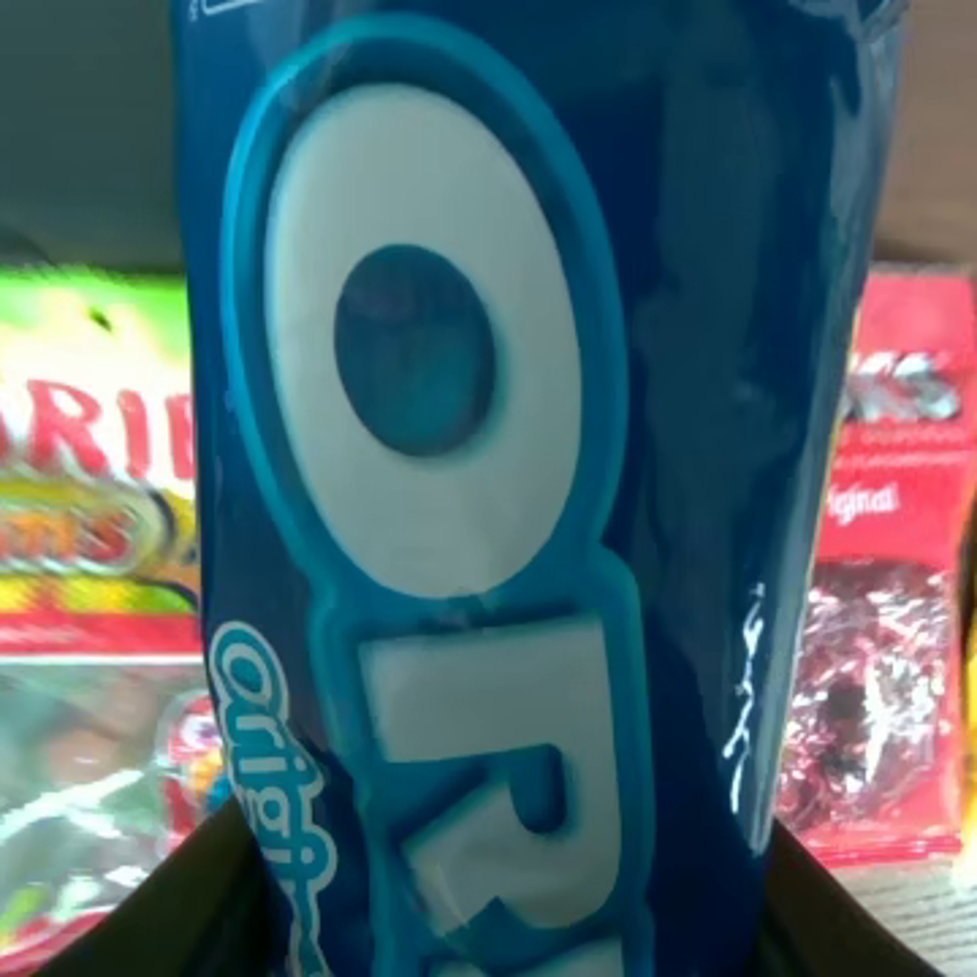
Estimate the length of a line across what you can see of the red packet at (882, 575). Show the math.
Actual size ≈ 16.3 cm
Edges: (866, 861), (899, 273)
Size in the image = √((899 − 866)² + (861 − 273)²) = 589 px
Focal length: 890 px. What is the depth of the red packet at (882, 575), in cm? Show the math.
Distance from the camera = focal length × actual size / size in the image = 890 × 16.3 / 589 = 24.6 cm
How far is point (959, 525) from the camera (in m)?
0.24
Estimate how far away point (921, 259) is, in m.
0.25
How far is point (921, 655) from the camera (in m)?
0.23
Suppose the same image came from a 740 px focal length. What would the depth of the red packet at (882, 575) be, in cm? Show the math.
Distance from the camera = focal length × actual size / size in the image = 740 × 16.3 / 589 = 20.5 cm
